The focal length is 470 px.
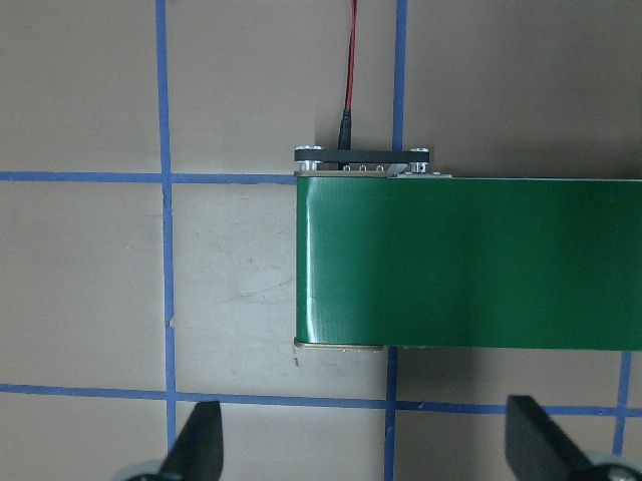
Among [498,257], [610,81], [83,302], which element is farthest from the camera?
[83,302]

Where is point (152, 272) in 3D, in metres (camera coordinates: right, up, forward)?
(-0.182, -0.032, 0.497)

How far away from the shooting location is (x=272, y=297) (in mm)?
493

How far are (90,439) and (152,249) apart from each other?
23.2 cm

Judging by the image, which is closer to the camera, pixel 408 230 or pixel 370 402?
pixel 408 230

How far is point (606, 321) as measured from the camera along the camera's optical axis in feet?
1.32

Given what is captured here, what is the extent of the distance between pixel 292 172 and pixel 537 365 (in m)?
0.32

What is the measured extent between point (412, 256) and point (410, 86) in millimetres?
175

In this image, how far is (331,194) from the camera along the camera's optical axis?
0.40 metres

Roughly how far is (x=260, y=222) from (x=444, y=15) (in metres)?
0.27

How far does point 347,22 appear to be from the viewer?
0.46 m

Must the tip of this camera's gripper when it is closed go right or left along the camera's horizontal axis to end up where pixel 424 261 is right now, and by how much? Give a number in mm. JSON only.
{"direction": "right", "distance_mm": 76}

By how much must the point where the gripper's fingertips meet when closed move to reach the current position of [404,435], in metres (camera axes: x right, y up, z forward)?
(0.075, -0.151, 0.341)

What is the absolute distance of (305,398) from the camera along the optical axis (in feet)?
1.65

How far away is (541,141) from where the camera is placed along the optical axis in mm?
460

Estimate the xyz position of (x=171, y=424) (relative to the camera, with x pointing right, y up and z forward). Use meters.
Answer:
(-0.169, -0.202, 0.515)

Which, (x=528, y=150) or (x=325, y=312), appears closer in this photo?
(x=325, y=312)

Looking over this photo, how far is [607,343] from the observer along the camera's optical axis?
0.40 metres

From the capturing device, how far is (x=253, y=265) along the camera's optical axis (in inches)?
19.29

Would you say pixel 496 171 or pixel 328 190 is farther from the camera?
pixel 496 171

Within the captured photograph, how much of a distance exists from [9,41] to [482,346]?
1.825 feet

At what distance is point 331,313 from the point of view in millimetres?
414

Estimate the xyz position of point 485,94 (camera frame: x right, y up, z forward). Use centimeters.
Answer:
(15.9, 14.6, 45.8)

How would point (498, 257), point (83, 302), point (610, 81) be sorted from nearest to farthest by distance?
point (498, 257) → point (610, 81) → point (83, 302)

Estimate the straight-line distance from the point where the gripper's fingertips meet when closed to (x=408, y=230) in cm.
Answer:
26.0

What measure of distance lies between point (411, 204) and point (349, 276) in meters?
0.08

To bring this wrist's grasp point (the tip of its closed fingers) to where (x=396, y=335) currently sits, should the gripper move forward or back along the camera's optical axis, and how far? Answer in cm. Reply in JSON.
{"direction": "forward", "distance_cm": 25.2}
